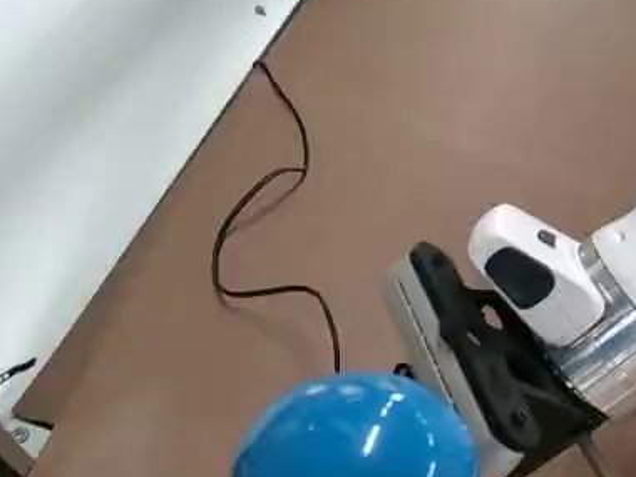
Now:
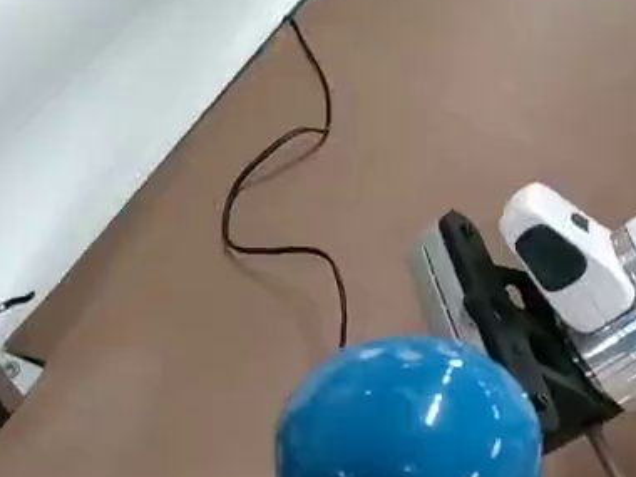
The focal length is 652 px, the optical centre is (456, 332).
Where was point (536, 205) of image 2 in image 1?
[501, 227]
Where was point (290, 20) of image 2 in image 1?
[260, 64]
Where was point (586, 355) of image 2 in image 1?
[565, 368]
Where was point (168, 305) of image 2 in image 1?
[166, 356]
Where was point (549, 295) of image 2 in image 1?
[523, 313]
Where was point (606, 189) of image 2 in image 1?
[588, 197]
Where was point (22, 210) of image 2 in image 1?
[17, 278]
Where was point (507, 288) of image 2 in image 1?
[483, 310]
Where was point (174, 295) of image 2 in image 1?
[171, 345]
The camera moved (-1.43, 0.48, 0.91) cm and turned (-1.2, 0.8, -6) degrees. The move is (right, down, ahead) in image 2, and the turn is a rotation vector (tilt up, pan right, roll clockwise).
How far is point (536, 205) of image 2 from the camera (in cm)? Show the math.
Match in image 1: (501, 227)
Lens distortion: small
Without the rotation = (501, 227) rotated by (1.2, -0.8, 6) degrees = (503, 218)
Parallax in x = 503 - 536 = -33 px
Pixels from centre = 503 - 456 = 47 px
Depth = (focal length * move right - pixels from centre * move ahead) / parallax = (652 * (-1.43) - 47 * 0.91) / (-33) = (-932.36 - 42.77) / (-33) = -975.13 / (-33) = 29.5 cm
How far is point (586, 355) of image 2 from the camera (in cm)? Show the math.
Match in image 1: (565, 368)
Lens distortion: small
Without the rotation = (565, 368) rotated by (1.2, -0.8, 6) degrees = (552, 365)
Parallax in x = 552 - 586 = -34 px
Pixels from centre = 552 - 456 = 96 px
Depth = (focal length * move right - pixels from centre * move ahead) / parallax = (652 * (-1.43) - 96 * 0.91) / (-34) = (-932.36 - 87.36) / (-34) = -1019.72 / (-34) = 30.0 cm
